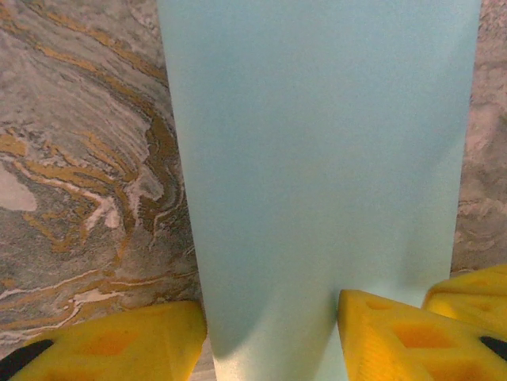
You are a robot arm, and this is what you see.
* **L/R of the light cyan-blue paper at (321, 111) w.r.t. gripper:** Right
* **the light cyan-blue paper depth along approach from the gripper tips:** 14 mm
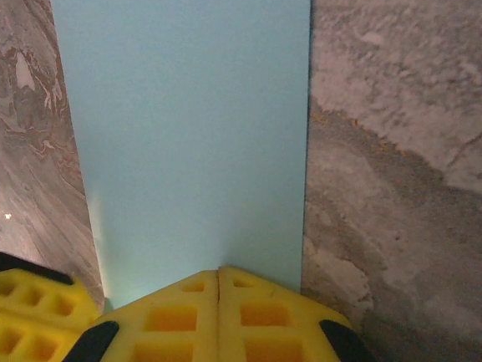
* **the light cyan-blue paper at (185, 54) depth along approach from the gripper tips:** 20 mm
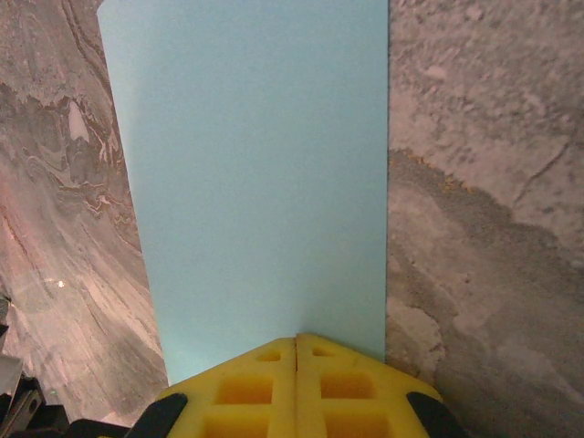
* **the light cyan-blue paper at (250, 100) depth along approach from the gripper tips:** 22 mm
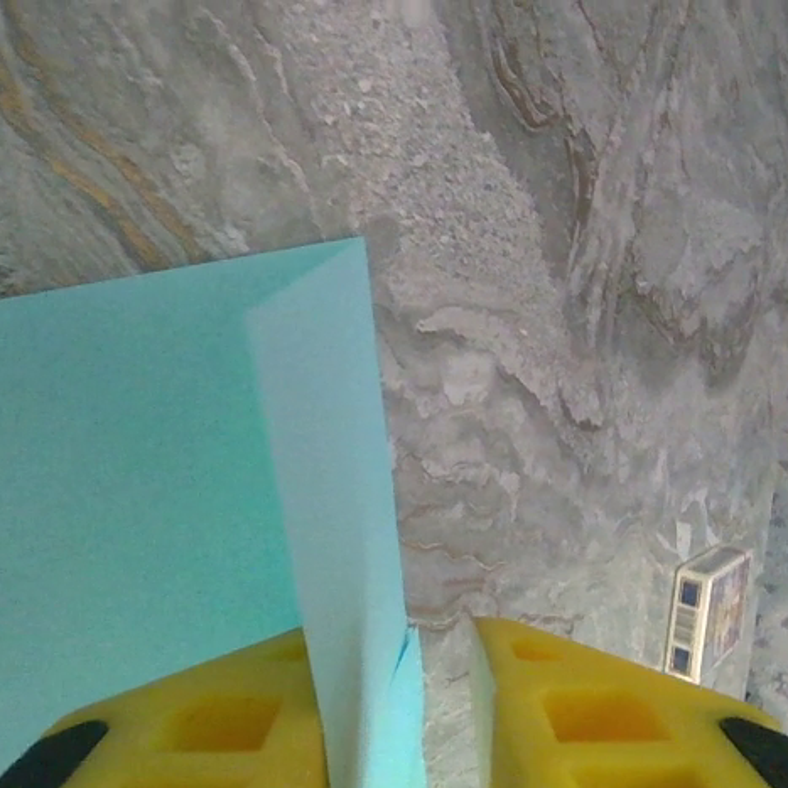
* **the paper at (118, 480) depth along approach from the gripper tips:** 20 mm
